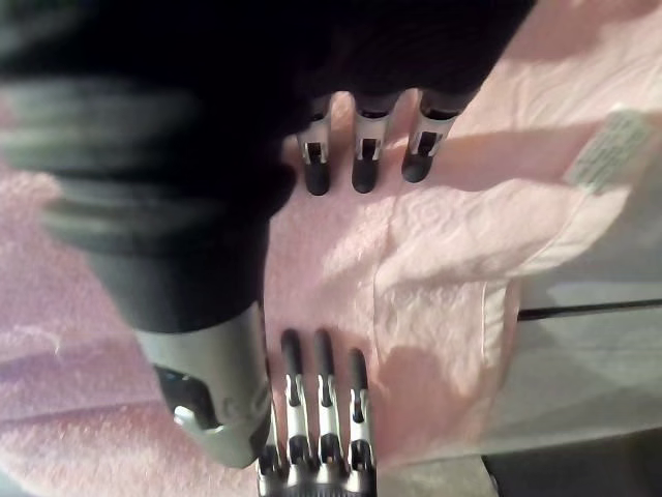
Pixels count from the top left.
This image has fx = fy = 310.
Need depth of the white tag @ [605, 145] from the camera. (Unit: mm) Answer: approx. 184 mm
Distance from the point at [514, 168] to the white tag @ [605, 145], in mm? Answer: approx. 53 mm
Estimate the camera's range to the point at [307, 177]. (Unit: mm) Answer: approx. 159 mm
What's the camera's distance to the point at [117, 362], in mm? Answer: approx. 217 mm
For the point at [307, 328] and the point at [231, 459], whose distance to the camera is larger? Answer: the point at [307, 328]
